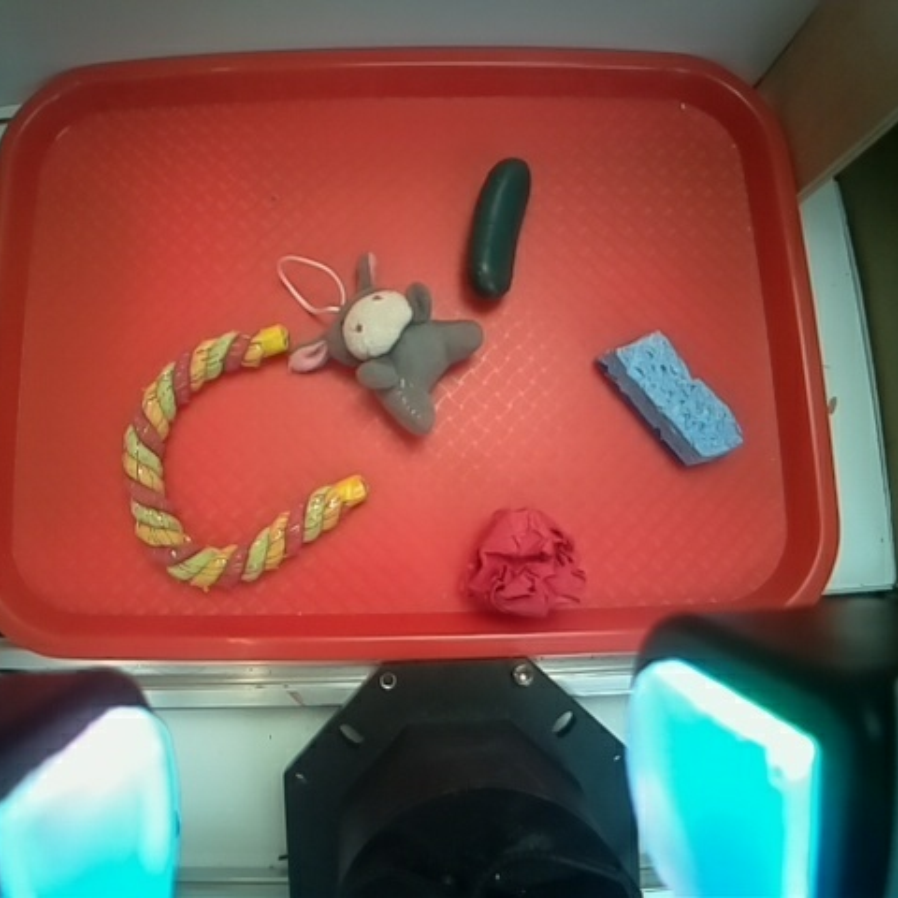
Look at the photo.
the pickle near column 498, row 227 max extent (mm): 72
the pickle near column 498, row 227 aperture needed (mm): 24
the pickle near column 498, row 227 camera depth (mm): 295
larger camera distance the mouse near column 401, row 347 or the tray near column 401, row 115: tray
